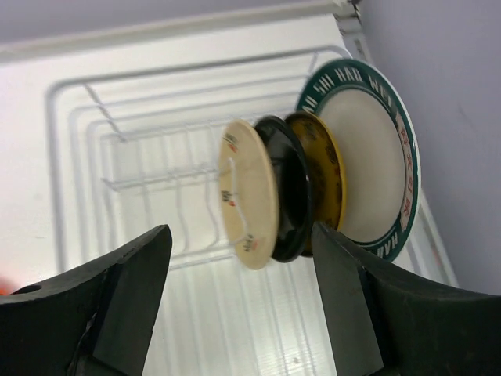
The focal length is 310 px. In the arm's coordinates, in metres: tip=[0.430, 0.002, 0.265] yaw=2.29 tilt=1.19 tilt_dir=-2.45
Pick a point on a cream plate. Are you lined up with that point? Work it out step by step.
Cream plate: pixel (347, 93)
Going straight down, the gripper lands at: (235, 266)
Error right in the image ≈ 0.101 m
Error up in the image ≈ 0.144 m
Image right, in the arm's axes = (cos(yaw), sin(yaw)) = (cos(2.29), sin(2.29)) = (-0.659, 0.752)
Image up, in the arm's axes = (-sin(yaw), cos(yaw)) = (-0.752, -0.659)
Move = error right × image right + error up × image up = 0.101 × (-0.659, 0.752) + 0.144 × (-0.752, -0.659) = (-0.175, -0.019) m
New position = tip + move = (0.430, 0.002) + (-0.175, -0.019) = (0.255, -0.017) m
Length of the move = √((-0.175)² + (-0.019)²) = 0.176 m
Lined up (within 0.02 m)? 0.176 ≥ 0.02, so no
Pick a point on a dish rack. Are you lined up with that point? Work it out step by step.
Dish rack: pixel (135, 139)
Going straight down, the gripper lands at: (235, 266)
Error right in the image ≈ -0.132 m
Error up in the image ≈ 0.161 m
Image right, in the arm's axes = (cos(yaw), sin(yaw)) = (cos(2.29), sin(2.29)) = (-0.659, 0.752)
Image up, in the arm's axes = (-sin(yaw), cos(yaw)) = (-0.752, -0.659)
Move = error right × image right + error up × image up = -0.132 × (-0.659, 0.752) + 0.161 × (-0.752, -0.659) = (-0.034, -0.205) m
New position = tip + move = (0.430, 0.002) + (-0.034, -0.205) = (0.396, -0.203) m
Length of the move = √((-0.034)² + (-0.205)²) = 0.208 m
Lined up (within 0.02 m)? 0.208 ≥ 0.02, so no
